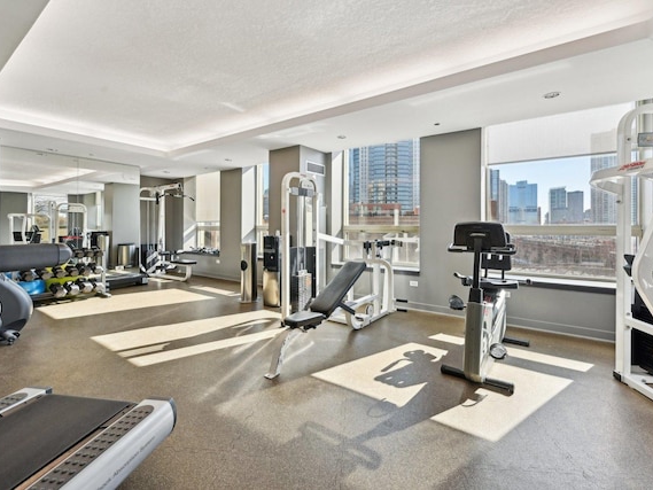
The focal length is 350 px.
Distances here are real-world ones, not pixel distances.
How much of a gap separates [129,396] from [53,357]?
4.33 ft

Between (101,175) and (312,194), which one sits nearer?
(312,194)

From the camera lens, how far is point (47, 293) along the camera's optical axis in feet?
18.0

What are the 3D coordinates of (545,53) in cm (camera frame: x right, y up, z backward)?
(174, 152, -270)

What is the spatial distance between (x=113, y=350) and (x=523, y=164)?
16.5 ft

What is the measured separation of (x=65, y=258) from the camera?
1.61 m

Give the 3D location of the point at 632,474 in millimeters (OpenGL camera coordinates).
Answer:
(1493, -1117, -1650)

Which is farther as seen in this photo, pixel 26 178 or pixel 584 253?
pixel 26 178

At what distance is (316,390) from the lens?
2.54 metres

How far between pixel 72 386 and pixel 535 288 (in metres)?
4.62

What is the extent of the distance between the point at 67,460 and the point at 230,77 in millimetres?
3469

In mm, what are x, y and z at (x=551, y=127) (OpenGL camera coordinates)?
(2664, 1385, -4034)

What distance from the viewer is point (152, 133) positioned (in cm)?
580

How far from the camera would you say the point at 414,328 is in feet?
13.4

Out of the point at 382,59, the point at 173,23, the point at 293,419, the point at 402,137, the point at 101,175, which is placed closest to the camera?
the point at 293,419

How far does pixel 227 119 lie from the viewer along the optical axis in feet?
16.8

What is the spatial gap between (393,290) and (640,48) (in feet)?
11.2

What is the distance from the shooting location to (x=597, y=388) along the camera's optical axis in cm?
253

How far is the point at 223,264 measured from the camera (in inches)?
307

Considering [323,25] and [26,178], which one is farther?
[26,178]

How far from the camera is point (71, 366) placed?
3006 mm

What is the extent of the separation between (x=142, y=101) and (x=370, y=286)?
404cm

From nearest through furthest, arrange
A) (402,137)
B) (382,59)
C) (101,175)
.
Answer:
(382,59), (402,137), (101,175)
